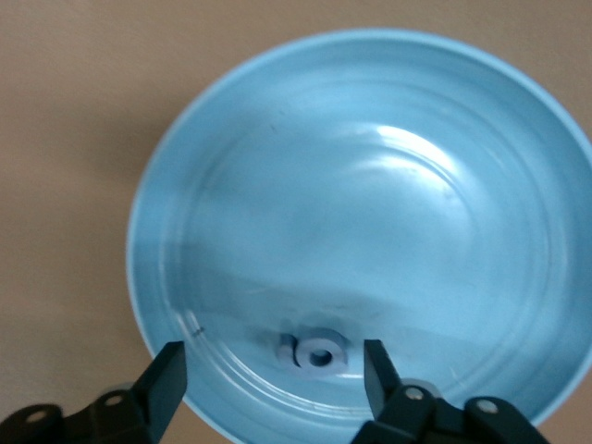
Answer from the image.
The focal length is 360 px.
tool-frame planar fingertip move to the blue plate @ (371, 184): Right 4.3 cm, then up 7.7 cm
